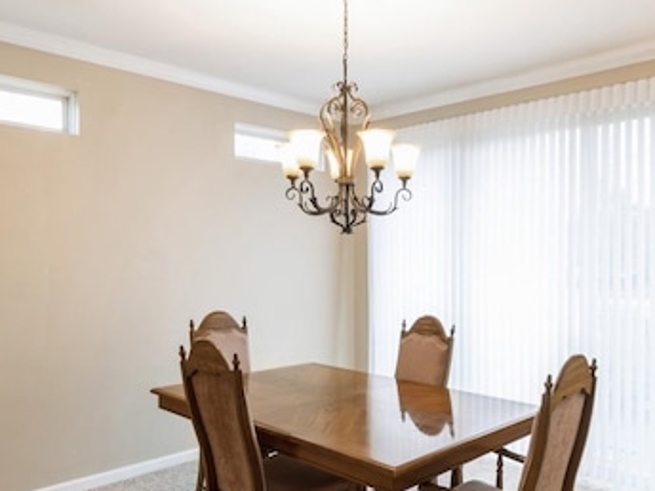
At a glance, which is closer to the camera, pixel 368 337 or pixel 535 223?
pixel 535 223

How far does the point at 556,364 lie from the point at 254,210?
99.4 inches

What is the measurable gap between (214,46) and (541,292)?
8.67 ft

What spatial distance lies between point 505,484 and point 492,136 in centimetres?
241

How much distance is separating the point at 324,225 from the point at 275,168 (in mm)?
689

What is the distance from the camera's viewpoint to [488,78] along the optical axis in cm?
422

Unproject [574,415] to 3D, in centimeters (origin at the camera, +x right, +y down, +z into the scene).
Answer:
(87, 60, 198)

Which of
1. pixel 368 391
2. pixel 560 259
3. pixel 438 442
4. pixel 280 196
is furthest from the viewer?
pixel 280 196

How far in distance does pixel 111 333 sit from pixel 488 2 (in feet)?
9.92

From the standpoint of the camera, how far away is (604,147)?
357 centimetres

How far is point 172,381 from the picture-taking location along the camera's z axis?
14.0ft

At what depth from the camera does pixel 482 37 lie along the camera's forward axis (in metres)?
3.47

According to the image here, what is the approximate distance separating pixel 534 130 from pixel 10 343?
3512mm

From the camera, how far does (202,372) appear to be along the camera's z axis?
240 centimetres

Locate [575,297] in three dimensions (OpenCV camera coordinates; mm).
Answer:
(1624, 341, 3681)

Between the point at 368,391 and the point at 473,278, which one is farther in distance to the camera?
the point at 473,278

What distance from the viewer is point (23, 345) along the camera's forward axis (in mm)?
3660

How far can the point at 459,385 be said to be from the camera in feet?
14.3

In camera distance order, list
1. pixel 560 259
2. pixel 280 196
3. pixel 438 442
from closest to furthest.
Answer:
pixel 438 442 → pixel 560 259 → pixel 280 196

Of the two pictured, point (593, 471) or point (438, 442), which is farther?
point (593, 471)

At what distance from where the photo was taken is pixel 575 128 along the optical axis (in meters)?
3.72

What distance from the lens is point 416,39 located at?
11.7ft

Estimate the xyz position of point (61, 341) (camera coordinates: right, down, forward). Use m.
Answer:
(-1.59, 0.59, 3.80)
